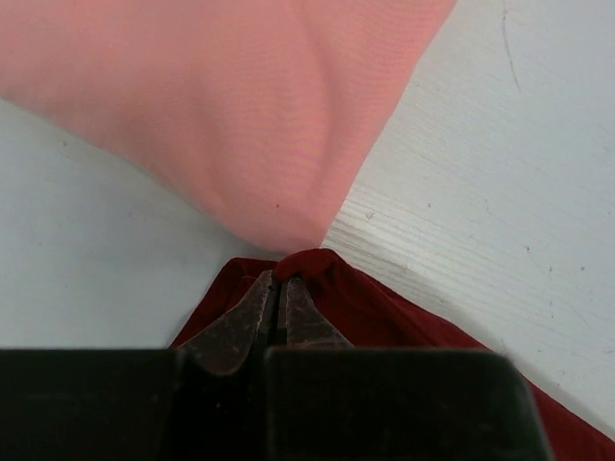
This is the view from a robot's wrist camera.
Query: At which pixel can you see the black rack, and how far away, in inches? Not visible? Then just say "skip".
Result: skip
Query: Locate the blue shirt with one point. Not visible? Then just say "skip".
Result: skip
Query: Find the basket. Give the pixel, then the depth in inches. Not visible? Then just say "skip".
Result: skip
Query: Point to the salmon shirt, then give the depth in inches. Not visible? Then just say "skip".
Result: (232, 96), 6.1 inches
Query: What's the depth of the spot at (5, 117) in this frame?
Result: 6.8 inches
